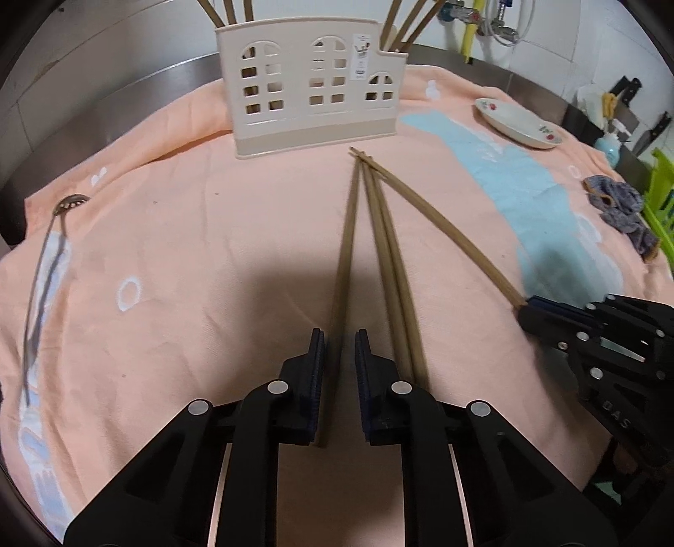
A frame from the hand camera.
**Who is nearer to the camera, the surface at (349,367) or the surface at (209,86)?**
Closer: the surface at (349,367)

**Find out if the surface at (398,245) is farther than 9.8 centimetres from the camera**
yes

**Tell me the distance from the viewpoint to the surface at (433,335).**
13.3 centimetres from the camera.

**How far is the surface at (506,391) from me, looking through this camera?**
Estimated at 11.2 centimetres.

**What's the distance from my viewpoint to the surface at (236,209)?**
18.7 centimetres or so.

